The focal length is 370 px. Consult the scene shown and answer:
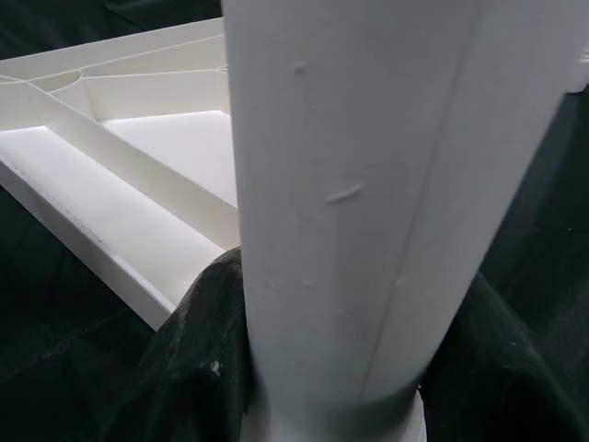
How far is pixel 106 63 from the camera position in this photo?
281 mm

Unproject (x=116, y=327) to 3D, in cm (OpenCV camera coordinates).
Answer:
(-6.7, 4.1, 13.9)

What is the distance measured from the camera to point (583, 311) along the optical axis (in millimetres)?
128

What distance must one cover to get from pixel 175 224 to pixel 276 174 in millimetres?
143

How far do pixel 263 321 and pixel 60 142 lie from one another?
0.798 feet

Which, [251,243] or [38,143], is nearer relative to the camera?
[251,243]

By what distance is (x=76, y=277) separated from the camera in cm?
16.0

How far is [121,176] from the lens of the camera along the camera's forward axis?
0.21 m

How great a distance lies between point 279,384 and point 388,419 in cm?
2.1

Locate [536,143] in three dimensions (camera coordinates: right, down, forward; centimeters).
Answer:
(3.5, -1.1, 5.4)

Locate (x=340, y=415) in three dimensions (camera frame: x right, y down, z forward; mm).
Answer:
(8, 33, 63)

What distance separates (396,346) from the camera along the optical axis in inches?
2.20

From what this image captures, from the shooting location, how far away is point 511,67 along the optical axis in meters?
0.05

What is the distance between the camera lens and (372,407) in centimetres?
6.2

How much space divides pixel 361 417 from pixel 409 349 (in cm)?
1.6

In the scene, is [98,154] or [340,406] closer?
[340,406]

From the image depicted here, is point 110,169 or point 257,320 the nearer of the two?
point 257,320

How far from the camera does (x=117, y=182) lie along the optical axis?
21.0cm

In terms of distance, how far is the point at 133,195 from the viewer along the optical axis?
201mm

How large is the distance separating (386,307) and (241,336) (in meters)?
0.03

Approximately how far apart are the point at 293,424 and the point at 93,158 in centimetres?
21.3
